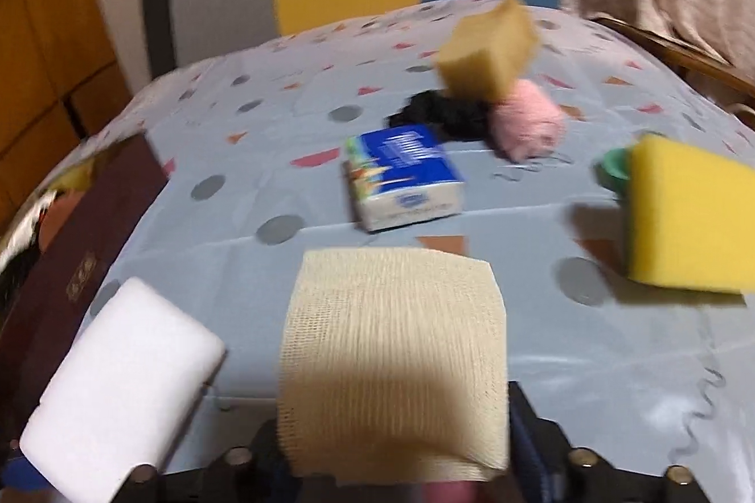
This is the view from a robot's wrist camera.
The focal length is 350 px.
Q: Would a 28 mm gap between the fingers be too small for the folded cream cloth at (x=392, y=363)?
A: Yes.
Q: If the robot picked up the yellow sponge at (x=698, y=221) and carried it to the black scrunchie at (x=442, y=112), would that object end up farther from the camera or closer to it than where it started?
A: Farther.
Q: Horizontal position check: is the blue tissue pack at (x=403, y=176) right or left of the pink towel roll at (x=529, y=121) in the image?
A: Left.
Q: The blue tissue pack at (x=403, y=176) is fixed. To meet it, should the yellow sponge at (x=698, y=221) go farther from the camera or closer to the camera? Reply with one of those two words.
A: Farther.
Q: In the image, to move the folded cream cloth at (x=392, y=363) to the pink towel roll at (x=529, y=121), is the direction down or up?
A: Up.
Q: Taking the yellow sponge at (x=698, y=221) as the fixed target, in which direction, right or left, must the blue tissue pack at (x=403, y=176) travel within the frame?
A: Right.
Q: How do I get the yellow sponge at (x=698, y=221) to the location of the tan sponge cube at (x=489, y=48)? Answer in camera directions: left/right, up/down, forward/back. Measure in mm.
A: Left by 83 mm, then up by 124 mm, then forward by 61 mm.
